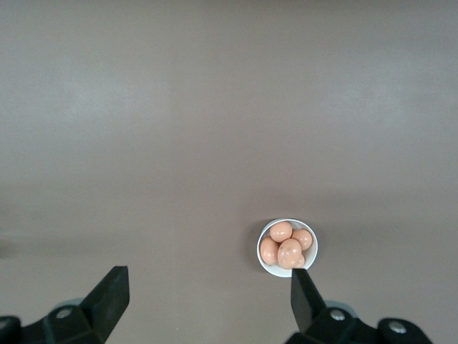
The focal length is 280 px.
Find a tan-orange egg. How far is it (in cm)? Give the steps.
Location: (303, 236)
Edge pixels: (297, 230), (310, 246)
Size in pixels = sqrt((310 - 297)**2 + (246 - 230)**2) = 21 px
Physical size ~ 3.9 cm
Depth = focal length * physical size / size in pixels = 280 * 3.9 / 21 = 52.0 cm
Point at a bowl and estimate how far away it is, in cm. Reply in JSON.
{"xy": [310, 252], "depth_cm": 55.2}
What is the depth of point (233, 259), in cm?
58.3
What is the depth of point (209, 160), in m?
0.555
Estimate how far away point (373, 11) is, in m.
0.527
